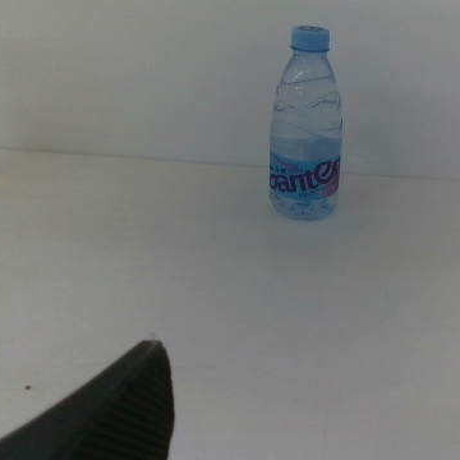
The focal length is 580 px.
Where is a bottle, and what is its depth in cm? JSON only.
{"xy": [306, 127], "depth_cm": 49.6}
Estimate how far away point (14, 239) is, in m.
0.475
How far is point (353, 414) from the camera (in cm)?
33.2
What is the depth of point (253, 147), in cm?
63.4
